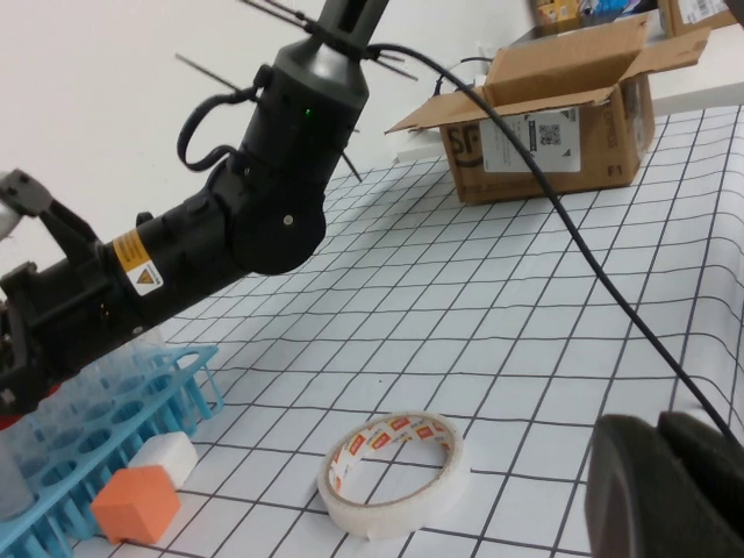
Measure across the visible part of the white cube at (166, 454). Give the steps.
Real size ≈ 3.8 cm
Endpoints: (145, 444), (193, 467)
Apparent size = √((193 − 145)² + (467 − 444)²) = 53 px
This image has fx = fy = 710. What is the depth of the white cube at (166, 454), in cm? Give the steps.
Depth = focal length × real size ÷ apparent size = 710 × 3.8 ÷ 53 = 50.9 cm
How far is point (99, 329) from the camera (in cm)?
43.2
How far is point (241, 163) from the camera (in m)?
0.44
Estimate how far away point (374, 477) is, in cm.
45.2
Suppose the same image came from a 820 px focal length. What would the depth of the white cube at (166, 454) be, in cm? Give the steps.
Depth = focal length × real size ÷ apparent size = 820 × 3.8 ÷ 53 = 58.8 cm
